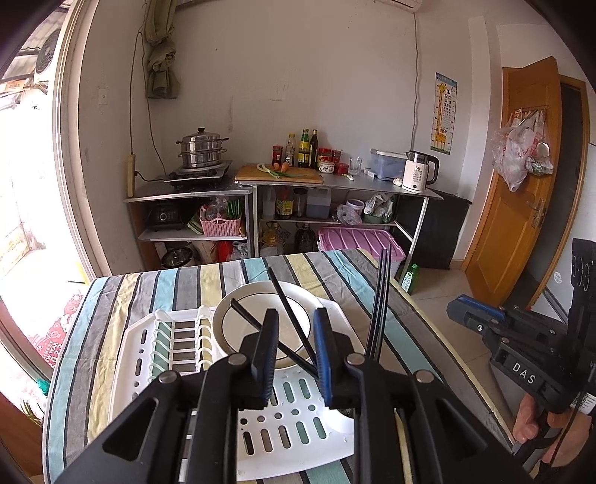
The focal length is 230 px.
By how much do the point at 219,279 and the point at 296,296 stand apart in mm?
210

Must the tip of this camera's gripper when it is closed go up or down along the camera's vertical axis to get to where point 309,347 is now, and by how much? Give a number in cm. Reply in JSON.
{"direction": "down", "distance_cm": 7.3}

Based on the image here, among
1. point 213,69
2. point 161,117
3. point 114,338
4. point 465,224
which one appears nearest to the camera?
point 114,338

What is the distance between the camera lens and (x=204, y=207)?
1.162 meters

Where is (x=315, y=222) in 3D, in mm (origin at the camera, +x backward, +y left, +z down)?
(-1491, -139, -220)

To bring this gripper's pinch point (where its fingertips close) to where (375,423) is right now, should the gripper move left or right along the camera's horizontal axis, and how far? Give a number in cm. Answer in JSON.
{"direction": "right", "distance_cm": 2.2}

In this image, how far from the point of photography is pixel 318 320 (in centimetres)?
10.4

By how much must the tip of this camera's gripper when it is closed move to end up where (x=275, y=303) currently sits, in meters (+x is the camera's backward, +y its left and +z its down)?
(-0.198, 0.027, 0.034)

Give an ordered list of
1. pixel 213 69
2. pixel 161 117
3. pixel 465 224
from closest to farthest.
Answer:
pixel 213 69, pixel 161 117, pixel 465 224

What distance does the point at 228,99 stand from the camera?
1.169 m

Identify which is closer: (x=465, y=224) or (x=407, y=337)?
(x=407, y=337)

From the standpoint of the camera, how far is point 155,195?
3.236 feet

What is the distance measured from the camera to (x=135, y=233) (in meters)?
1.101

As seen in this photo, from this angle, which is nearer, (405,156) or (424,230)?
(405,156)

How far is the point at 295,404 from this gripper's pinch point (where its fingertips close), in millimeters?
203

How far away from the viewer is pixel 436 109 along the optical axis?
4.060 feet

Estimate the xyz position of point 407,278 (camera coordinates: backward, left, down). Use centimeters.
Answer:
(-143.0, -77.1, 15.5)

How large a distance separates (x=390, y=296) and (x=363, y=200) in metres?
1.276

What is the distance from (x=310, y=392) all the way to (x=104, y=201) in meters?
1.161

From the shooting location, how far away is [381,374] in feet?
0.218

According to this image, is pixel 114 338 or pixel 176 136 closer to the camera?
pixel 114 338

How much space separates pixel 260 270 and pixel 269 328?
40.3 cm

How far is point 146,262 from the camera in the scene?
1233 mm

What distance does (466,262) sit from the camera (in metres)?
1.710

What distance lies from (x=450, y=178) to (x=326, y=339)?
6.890 ft

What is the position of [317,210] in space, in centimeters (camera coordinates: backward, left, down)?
(-148.0, -15.4, -30.1)

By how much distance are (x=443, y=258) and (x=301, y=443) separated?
6.612 ft
